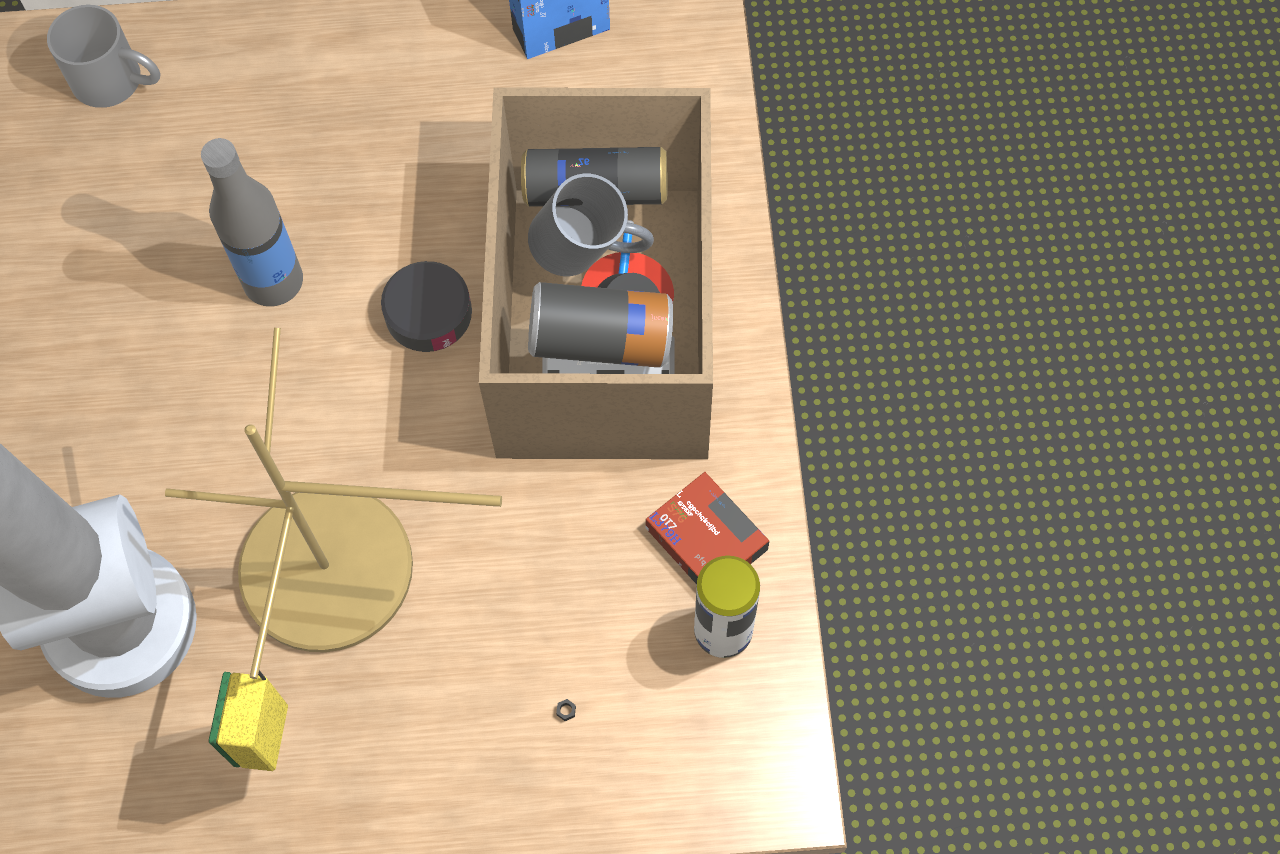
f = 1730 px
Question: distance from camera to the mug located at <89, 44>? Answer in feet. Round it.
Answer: Roughly 6 ft.

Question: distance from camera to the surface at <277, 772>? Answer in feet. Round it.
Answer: Roughly 5 ft.

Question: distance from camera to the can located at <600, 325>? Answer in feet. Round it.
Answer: Roughly 5 ft.

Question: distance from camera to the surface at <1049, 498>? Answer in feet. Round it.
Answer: Roughly 8 ft.

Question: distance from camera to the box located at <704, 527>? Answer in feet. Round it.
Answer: Roughly 5 ft.

